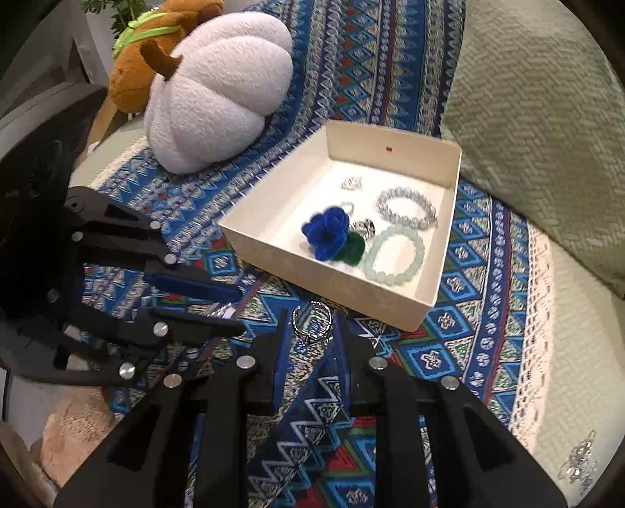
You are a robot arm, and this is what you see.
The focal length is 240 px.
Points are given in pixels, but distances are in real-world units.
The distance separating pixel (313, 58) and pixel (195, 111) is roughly 22.4cm.
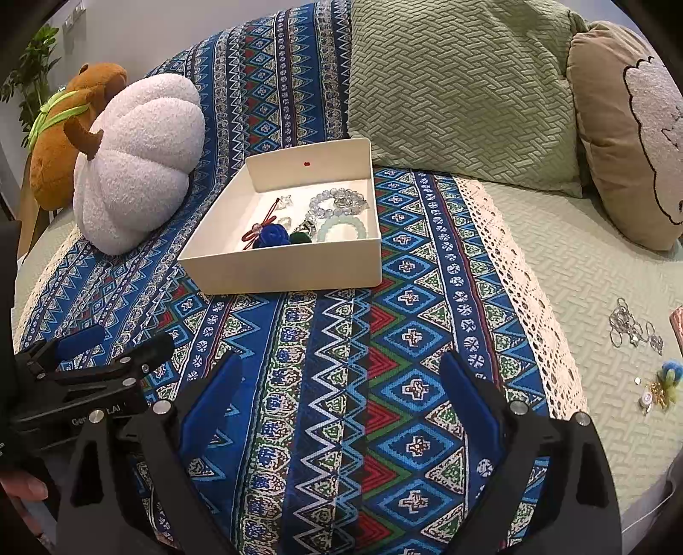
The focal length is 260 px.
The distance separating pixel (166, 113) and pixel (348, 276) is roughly 34.8cm.
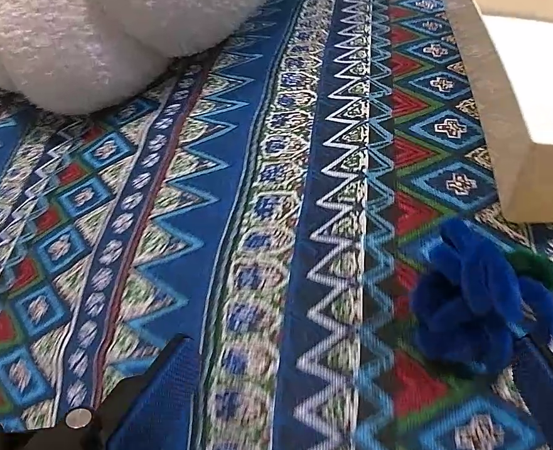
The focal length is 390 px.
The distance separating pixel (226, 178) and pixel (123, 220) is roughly 5.8cm.
